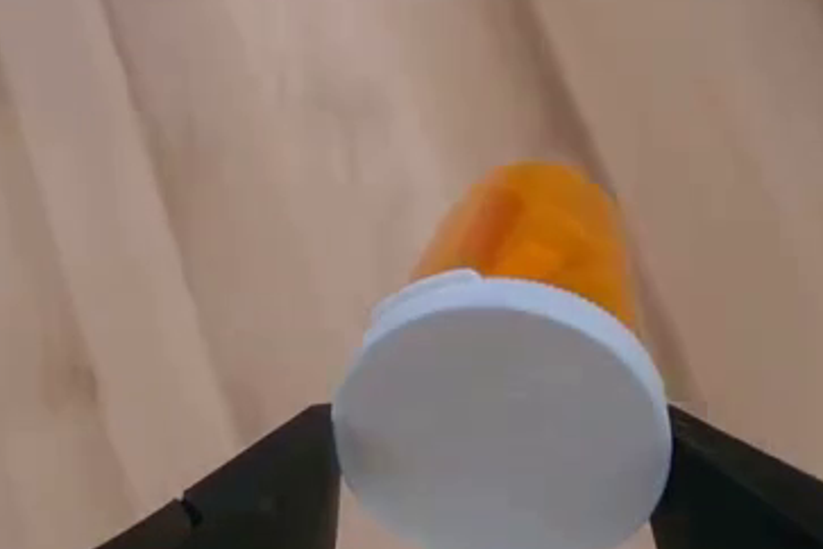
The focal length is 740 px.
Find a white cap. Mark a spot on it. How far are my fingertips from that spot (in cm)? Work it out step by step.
Where the fingertips would meet: at (501, 432), depth ≈ 10.9 cm
White cap: at (504, 436), depth ≈ 9.3 cm
Forward = object depth - fingertip depth = 9.3 - 10.9 = -1.6 cm
Right of the fingertips ≈ -0.1 cm
Down from the fingertips ≈ -0.2 cm
Straight-line distance = sqrt(forward^2 + right^2 + down^2) = sqrt((-1.6)^2 + (-0.1)^2 + (-0.2)^2) = 1.6 cm
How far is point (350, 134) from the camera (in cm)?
23.9
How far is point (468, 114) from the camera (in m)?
0.229
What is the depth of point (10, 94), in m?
0.274
